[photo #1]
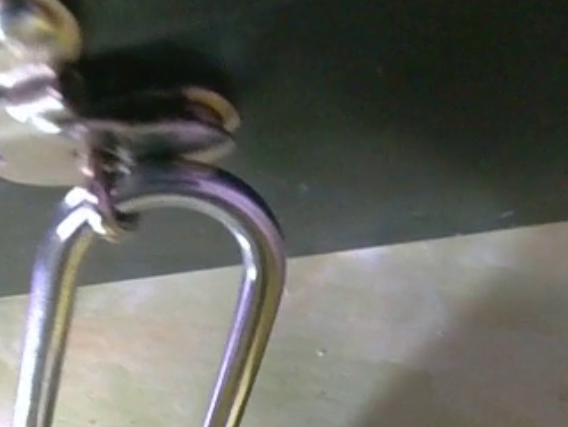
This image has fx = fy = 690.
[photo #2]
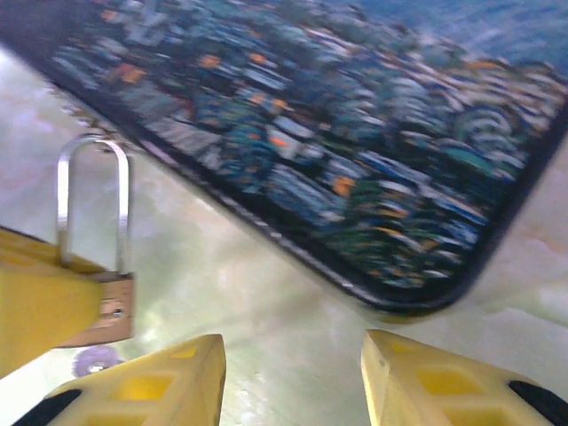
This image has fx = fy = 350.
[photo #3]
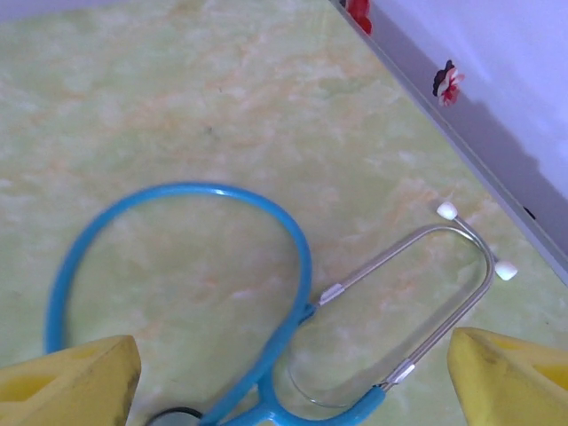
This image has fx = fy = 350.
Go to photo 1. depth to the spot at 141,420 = 12 cm
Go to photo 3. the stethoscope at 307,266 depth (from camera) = 23 cm
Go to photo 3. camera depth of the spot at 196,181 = 27 cm
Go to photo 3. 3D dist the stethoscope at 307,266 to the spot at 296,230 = 3 cm
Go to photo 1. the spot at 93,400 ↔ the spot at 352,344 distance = 5 cm
